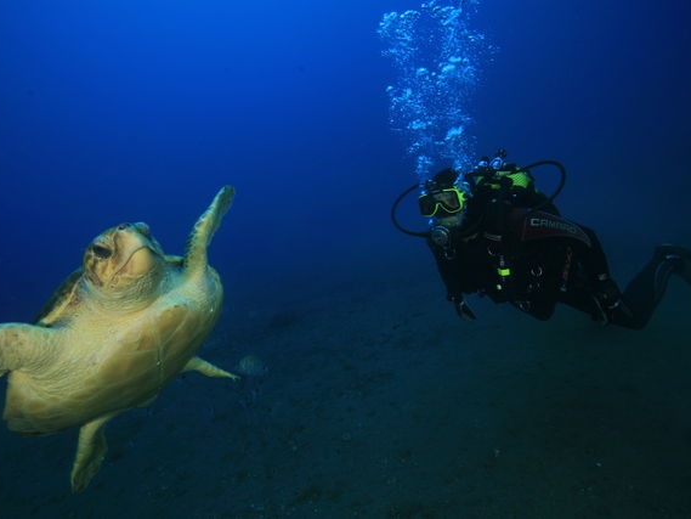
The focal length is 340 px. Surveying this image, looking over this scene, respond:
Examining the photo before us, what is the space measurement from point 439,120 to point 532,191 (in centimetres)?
3697

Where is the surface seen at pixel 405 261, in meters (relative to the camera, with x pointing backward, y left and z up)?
(-16.31, -2.79, -0.13)

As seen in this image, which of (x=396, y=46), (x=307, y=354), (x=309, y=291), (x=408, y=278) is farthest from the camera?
(x=396, y=46)

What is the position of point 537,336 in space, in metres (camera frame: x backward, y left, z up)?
(-5.02, -2.74, -1.10)

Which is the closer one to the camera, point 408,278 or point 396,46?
point 408,278

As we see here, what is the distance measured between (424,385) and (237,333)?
21.9 ft

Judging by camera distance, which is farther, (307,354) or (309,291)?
(309,291)

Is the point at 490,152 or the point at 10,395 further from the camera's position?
the point at 490,152

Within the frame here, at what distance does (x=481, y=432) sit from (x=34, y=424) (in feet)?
13.2

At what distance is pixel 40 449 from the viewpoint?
5309 millimetres

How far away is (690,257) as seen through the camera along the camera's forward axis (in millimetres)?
4901

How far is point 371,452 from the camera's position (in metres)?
3.40

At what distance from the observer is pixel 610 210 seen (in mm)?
18158

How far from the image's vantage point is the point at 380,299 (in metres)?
9.75

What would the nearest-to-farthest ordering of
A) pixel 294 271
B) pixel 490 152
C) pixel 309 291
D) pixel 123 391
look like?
pixel 123 391 < pixel 309 291 < pixel 294 271 < pixel 490 152

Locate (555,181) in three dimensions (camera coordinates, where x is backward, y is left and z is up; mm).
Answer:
(-40572, -24209, 8958)

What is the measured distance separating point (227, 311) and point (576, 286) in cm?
1191

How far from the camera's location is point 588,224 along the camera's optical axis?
650 inches

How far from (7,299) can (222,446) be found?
1894 inches

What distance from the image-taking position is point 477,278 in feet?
12.1

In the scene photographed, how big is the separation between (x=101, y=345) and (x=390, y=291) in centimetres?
868

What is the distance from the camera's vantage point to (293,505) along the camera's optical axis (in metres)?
3.06

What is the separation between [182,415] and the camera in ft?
16.9
